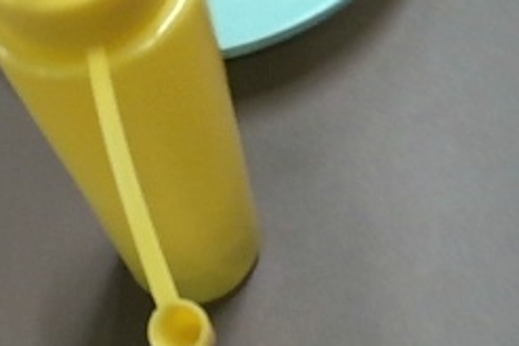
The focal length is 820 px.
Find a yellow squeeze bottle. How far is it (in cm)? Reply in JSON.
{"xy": [95, 9], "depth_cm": 14.6}
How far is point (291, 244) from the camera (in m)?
0.278
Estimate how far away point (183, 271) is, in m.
0.245
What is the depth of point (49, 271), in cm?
29.2
